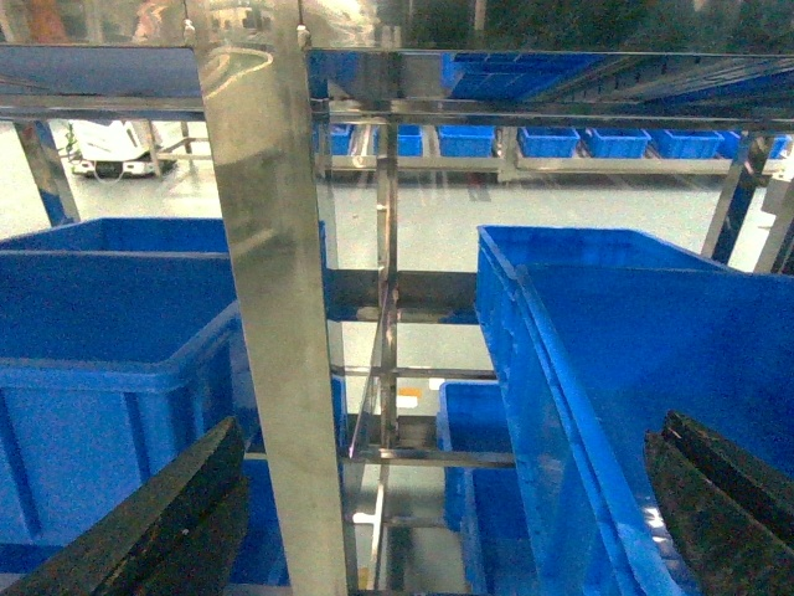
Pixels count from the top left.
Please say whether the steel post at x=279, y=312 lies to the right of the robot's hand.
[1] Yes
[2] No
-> 2
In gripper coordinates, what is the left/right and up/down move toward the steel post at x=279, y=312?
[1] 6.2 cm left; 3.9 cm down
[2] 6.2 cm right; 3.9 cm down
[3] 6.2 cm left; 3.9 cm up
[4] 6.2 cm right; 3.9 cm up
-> 1
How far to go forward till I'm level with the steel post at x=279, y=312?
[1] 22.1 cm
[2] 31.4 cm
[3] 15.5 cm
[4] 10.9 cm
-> 4
